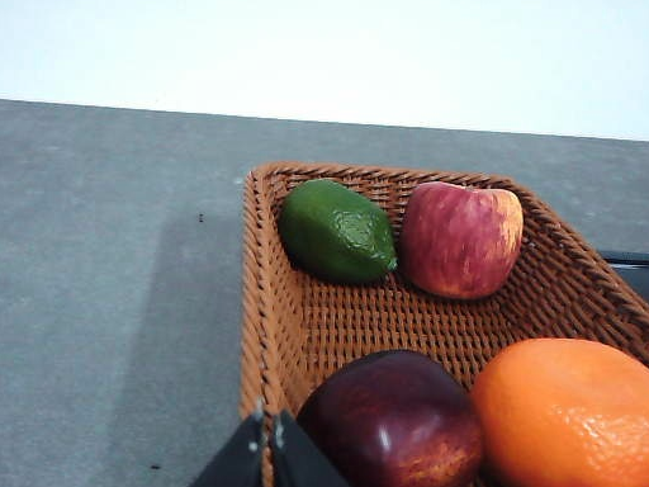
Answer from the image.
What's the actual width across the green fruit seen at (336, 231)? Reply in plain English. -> To fit around the green fruit seen at (336, 231), the fingers should spread 58mm.
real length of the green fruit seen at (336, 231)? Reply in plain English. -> Along its longest axis, the green fruit seen at (336, 231) measures 82mm.
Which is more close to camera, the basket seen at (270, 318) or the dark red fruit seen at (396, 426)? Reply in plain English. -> Comparing the basket seen at (270, 318) and the dark red fruit seen at (396, 426), the smaller distance from the camera belongs to the dark red fruit.
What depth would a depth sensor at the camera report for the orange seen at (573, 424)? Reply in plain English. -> The depth of the orange seen at (573, 424) is 206mm.
